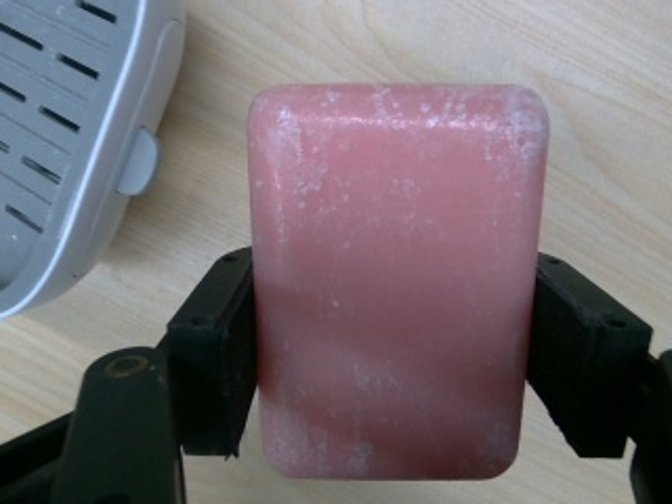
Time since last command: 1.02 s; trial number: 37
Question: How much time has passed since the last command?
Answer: 1.02 s have passed since the last command.

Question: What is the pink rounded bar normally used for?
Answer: It is normally used for washing hands or the body.

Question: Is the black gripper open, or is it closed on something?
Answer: The gripper is closed on the pink bar.

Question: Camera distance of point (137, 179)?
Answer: 12.7 cm or so.

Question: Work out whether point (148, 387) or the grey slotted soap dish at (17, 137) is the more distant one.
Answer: The grey slotted soap dish at (17, 137) is farther.

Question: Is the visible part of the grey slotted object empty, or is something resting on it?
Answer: Empty

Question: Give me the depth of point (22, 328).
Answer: 19.2 cm or so.

